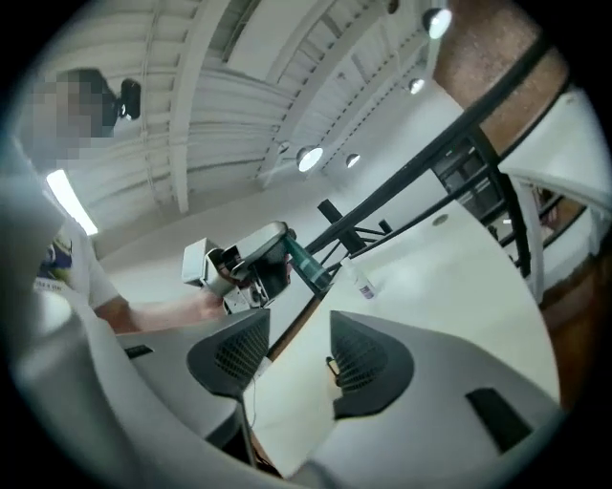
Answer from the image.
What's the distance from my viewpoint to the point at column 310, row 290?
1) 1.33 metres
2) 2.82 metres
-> 2
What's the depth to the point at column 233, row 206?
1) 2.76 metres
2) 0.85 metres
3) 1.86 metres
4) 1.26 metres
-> 1
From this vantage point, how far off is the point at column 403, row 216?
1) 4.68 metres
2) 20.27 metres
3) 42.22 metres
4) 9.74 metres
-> 1
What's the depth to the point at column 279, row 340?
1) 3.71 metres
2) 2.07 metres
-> 2
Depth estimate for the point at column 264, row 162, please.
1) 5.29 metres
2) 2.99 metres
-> 2
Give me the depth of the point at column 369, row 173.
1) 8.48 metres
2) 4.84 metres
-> 2
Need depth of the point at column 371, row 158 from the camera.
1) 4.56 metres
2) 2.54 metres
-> 1
